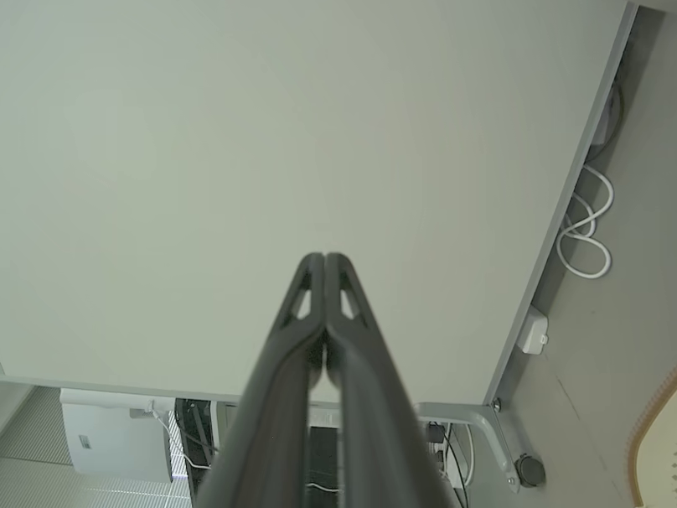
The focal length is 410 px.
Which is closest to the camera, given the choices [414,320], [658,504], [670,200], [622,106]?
[658,504]

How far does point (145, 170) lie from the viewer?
70.5 cm

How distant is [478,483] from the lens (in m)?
1.195

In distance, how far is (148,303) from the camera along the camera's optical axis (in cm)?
84.9

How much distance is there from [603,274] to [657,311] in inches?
5.06

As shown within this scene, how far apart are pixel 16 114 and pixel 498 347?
1037mm

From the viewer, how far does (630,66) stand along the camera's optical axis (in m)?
0.685

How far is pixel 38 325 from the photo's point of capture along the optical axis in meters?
0.875

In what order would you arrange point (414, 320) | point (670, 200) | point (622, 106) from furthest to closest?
1. point (414, 320)
2. point (622, 106)
3. point (670, 200)

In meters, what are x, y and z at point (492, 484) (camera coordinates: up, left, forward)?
(-0.618, -0.410, 1.099)

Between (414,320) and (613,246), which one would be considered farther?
(414,320)

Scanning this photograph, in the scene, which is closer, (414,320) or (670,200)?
(670,200)

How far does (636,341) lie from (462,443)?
820mm

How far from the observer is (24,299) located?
2.757 feet

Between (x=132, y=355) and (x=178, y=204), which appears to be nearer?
(x=178, y=204)

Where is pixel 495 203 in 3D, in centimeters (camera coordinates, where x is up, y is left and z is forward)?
(9.3, -28.6, 75.0)

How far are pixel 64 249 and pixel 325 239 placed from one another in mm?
513

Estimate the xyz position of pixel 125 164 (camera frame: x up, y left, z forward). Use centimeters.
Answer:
(15.6, 37.4, 69.8)

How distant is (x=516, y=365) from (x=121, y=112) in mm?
1016

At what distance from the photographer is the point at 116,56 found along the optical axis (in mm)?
612

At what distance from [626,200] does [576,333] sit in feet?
0.879

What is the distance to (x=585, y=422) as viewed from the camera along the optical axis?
2.477 ft

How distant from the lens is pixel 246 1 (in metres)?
0.583
